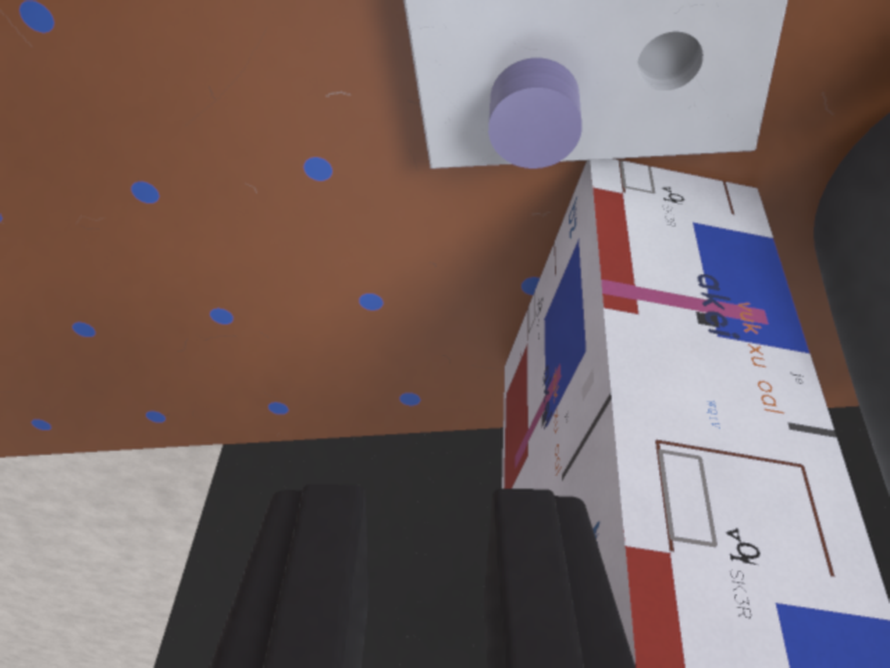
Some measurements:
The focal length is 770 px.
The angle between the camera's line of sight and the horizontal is 41 degrees.
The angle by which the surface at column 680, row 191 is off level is 90 degrees.
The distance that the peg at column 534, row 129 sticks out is 12 mm.
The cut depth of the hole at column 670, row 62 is 7 mm.
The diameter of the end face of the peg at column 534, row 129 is 20 mm.
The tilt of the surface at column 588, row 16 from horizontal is 0 degrees.
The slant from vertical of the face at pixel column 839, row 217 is 3 degrees.
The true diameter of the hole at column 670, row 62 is 14 mm.
